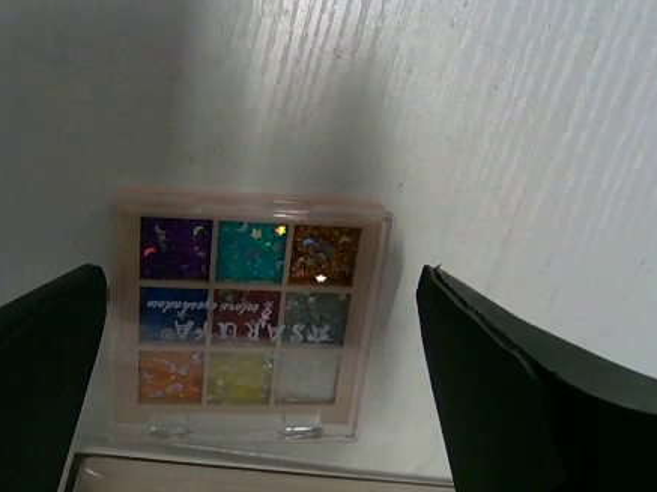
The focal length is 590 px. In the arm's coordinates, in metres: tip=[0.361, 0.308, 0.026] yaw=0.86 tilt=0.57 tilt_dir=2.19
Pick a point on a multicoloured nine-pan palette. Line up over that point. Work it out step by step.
Multicoloured nine-pan palette: pixel (244, 322)
Where the gripper would land: (258, 267)
Error right in the image: about -0.003 m
Error up in the image: about -0.016 m
Image right, in the arm's axes = (cos(yaw), sin(yaw)) = (cos(0.86), sin(0.86)) = (0.652, 0.758)
Image up, in the arm's axes = (-sin(yaw), cos(yaw)) = (-0.758, 0.652)
Move = error right * image right + error up * image up = -0.003 * (0.652, 0.758) + (-0.016) * (-0.758, 0.652) = (0.010, -0.013) m
Goal = tip + move = (0.361, 0.308) + (0.010, -0.013) = (0.371, 0.295) m
Length of the move = sqrt(0.010^2 + (-0.013)^2) = 0.016 m
Lined up already (within 0.02 m)? 0.016 < 0.02, so yes
